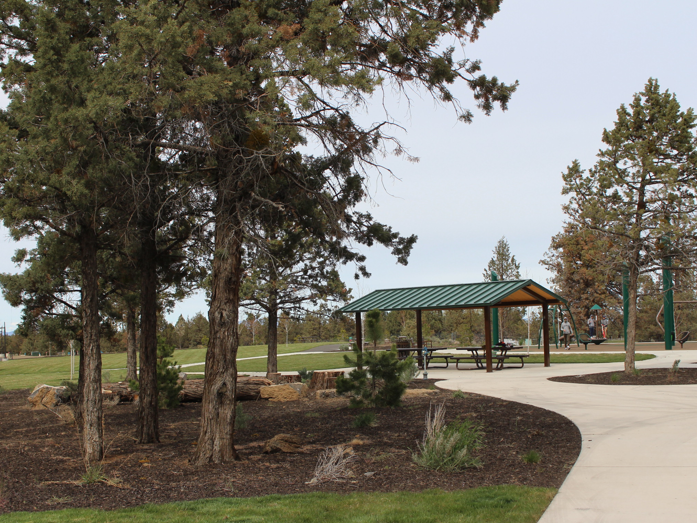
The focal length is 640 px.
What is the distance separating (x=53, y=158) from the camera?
6808 mm

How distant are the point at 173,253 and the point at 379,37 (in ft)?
15.0

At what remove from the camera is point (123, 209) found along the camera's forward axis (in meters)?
8.27

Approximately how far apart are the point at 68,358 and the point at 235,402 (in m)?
41.5

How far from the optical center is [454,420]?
33.4 feet

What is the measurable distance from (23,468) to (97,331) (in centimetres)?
194

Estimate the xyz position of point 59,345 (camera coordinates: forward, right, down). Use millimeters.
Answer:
(14925, -6720, 1964)

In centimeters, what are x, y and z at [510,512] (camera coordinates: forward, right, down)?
(515, 132, 204)

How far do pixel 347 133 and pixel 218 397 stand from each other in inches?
144

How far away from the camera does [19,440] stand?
988 centimetres

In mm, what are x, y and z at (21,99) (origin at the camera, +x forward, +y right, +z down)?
(7282, -3686, -1827)

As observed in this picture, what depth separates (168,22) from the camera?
6622 millimetres

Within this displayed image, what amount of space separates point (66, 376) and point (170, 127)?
70.6 feet

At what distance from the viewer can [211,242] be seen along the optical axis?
9.11 m

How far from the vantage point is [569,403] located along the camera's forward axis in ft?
40.4

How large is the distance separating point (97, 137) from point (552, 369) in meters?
17.9

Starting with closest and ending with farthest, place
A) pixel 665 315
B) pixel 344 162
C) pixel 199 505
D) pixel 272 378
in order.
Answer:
pixel 199 505
pixel 344 162
pixel 272 378
pixel 665 315

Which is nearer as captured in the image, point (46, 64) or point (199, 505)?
point (199, 505)

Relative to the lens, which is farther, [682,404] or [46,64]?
[682,404]

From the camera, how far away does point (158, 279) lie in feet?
35.2

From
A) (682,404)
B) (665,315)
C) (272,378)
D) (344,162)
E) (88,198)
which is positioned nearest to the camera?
(88,198)

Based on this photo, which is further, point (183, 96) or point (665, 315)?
point (665, 315)

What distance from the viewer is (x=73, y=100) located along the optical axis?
7.11 metres
